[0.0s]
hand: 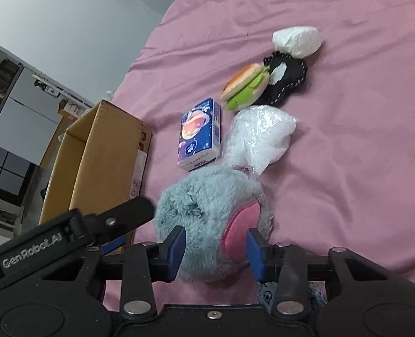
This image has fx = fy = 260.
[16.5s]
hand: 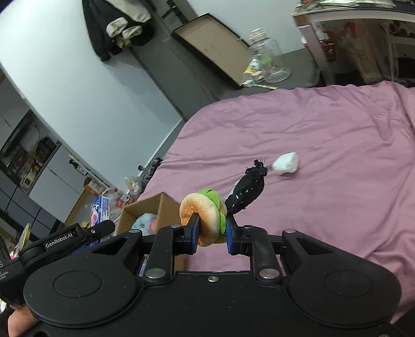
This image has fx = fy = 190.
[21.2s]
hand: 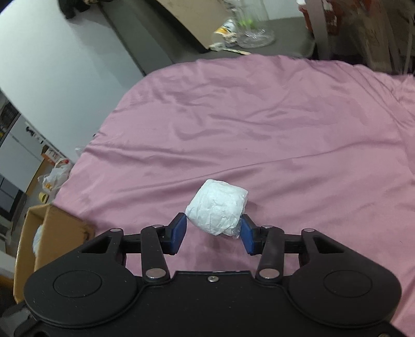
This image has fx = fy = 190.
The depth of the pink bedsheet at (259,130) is 250 mm.
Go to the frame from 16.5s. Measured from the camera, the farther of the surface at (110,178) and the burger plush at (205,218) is the surface at (110,178).
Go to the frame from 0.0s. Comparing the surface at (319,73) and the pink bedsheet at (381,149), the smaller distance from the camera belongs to the pink bedsheet at (381,149).
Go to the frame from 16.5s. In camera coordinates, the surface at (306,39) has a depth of 441 mm.
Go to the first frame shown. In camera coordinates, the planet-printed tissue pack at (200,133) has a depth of 280 mm.
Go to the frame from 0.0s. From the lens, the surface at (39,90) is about 2084 mm away.
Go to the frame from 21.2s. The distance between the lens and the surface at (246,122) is 268 mm.
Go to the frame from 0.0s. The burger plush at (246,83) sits 235 mm from the camera.
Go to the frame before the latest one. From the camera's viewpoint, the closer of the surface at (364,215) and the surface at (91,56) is the surface at (364,215).
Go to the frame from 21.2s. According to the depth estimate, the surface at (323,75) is 244 mm from the camera.
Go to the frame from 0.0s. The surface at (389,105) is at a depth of 173 mm.
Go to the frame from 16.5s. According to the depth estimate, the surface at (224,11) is 803 mm from the camera.
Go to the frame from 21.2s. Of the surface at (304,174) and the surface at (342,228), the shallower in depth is the surface at (342,228).
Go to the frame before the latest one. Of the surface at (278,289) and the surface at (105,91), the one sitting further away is the surface at (105,91).
